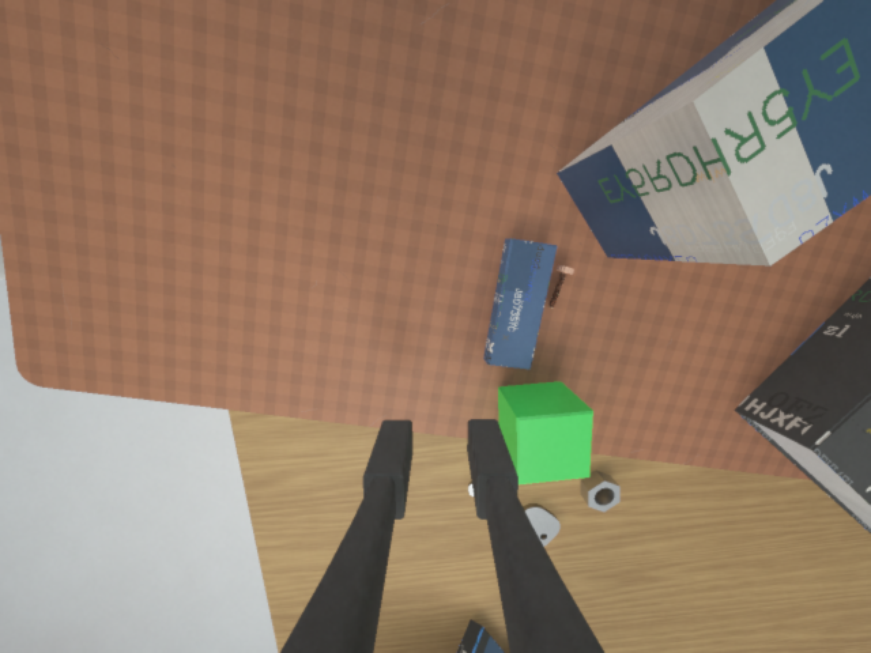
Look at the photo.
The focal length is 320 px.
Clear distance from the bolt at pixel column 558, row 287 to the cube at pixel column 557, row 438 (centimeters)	3.6 centimetres
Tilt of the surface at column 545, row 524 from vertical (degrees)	90 degrees
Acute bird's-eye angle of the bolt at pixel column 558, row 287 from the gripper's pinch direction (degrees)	73 degrees
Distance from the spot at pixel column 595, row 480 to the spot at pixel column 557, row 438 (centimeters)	5.9 centimetres
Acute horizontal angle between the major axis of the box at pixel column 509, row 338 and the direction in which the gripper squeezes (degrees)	81 degrees
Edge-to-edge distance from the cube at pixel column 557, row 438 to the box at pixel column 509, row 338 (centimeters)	1.1 centimetres
